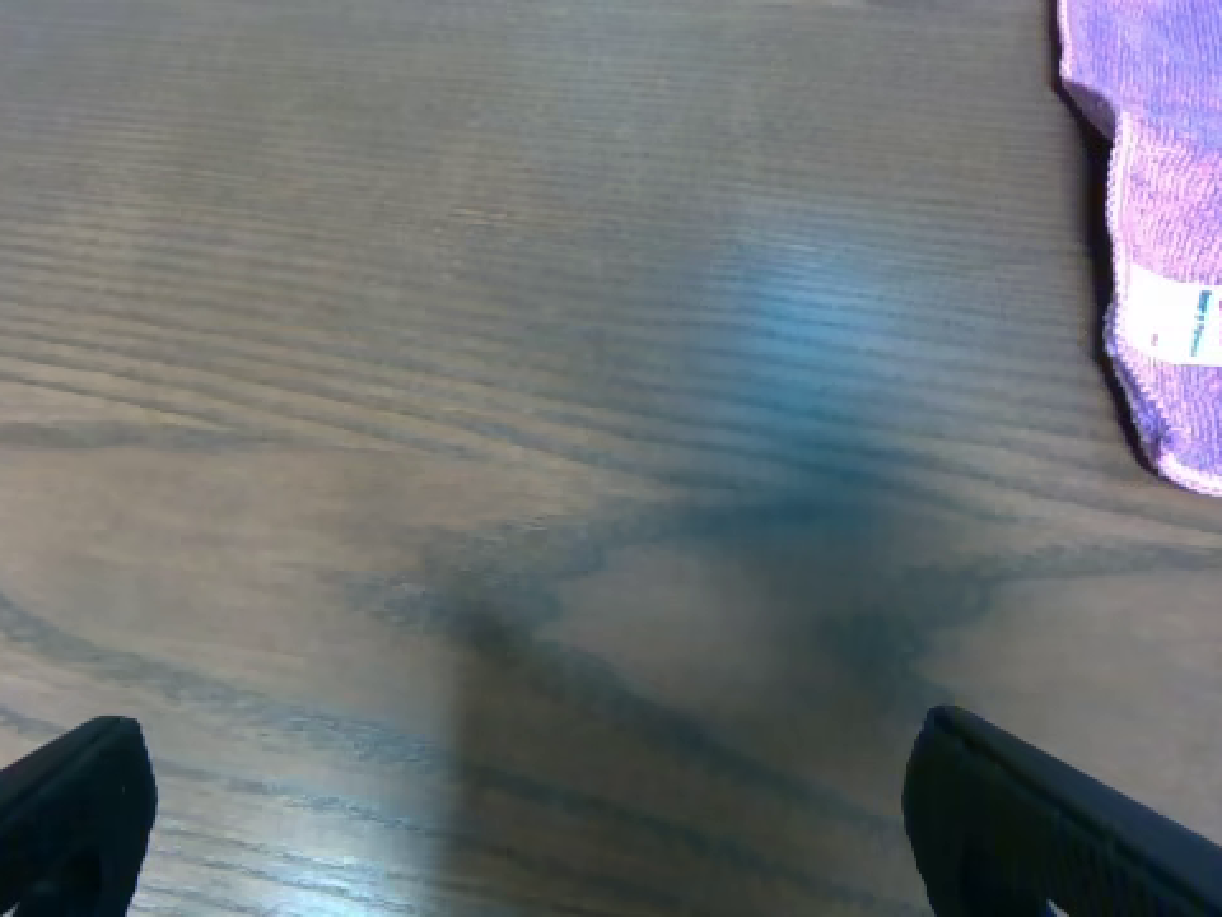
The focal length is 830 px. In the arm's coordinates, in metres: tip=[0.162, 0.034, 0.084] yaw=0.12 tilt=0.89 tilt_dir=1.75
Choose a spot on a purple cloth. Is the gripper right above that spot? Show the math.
Purple cloth: at (1187, 72)
Where the gripper would land: (536, 793)
Gap right in the picture ≈ 0.196 m
Gap up in the picture ≈ 0.202 m
Picture right, in the arm's axes = (cos(yaw), sin(yaw)) = (cos(0.12), sin(0.12)) = (0.993, 0.120)
Picture up, in the arm's axes = (-sin(yaw), cos(yaw)) = (-0.120, 0.993)
Move = gap right × picture right + gap up × picture up = 0.196 × (0.993, 0.120) + 0.202 × (-0.120, 0.993) = (0.170, 0.224) m
New position = tip + move = (0.162, 0.034) + (0.170, 0.224) = (0.332, 0.258) m
Distance to move = √(0.170² + 0.224²) = 0.281 m
Lined up (within 0.02 m)? 0.281 ≥ 0.02, so no
